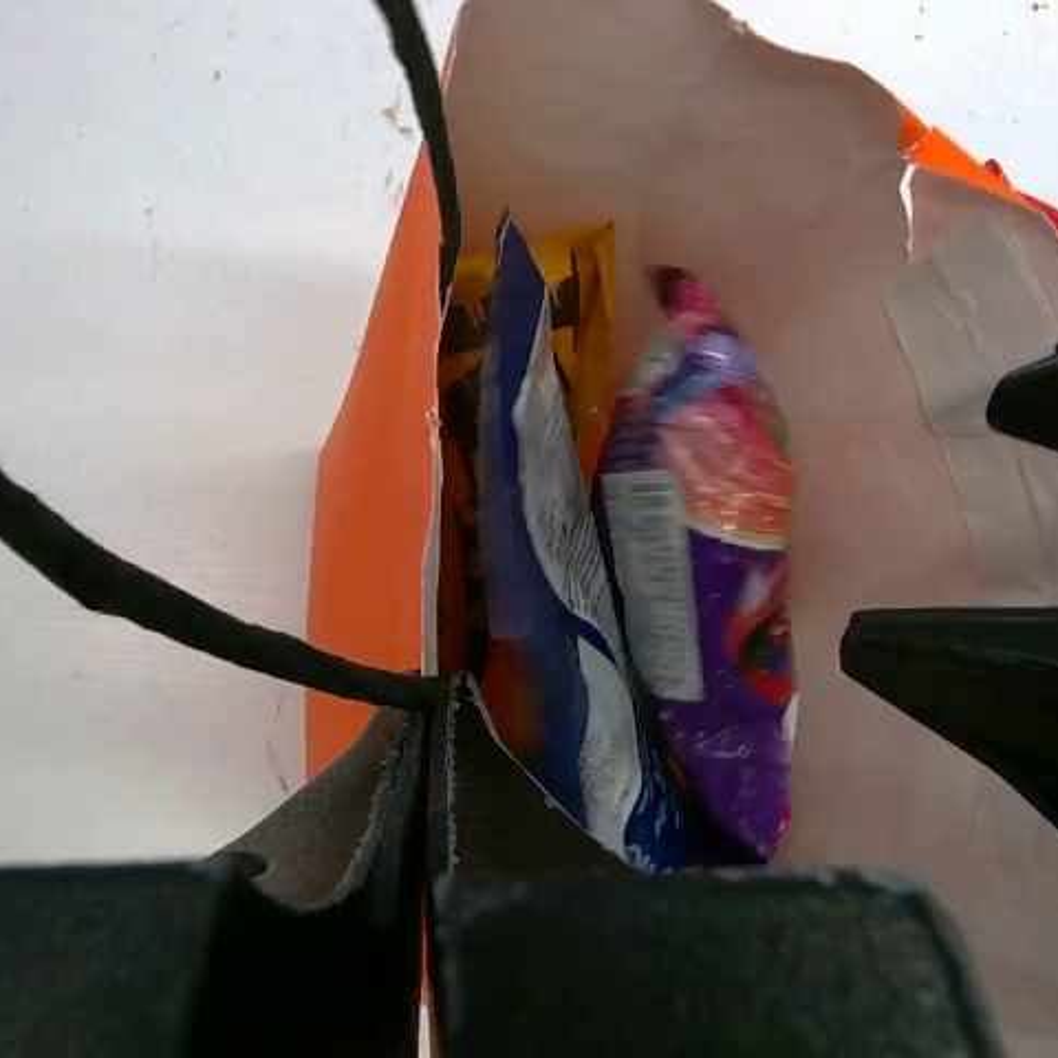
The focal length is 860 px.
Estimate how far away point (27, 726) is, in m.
0.36
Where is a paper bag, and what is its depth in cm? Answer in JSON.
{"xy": [746, 164], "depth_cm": 20.9}
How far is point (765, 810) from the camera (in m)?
0.22
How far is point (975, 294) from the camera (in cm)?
19.9
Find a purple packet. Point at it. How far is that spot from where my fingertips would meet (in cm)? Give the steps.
Where the fingertips would meet: at (440, 678), depth ≈ 14.8 cm
Purple packet: at (697, 479), depth ≈ 22.2 cm
Ahead = object depth - fingertip depth = 22.2 - 14.8 = 7.4 cm
Right of the fingertips ≈ 6.2 cm
Down from the fingertips ≈ -3.9 cm
Total distance = √(ahead² + right² + down²) = √(7.4² + 6.2² + (-3.9)²) = 10.4 cm
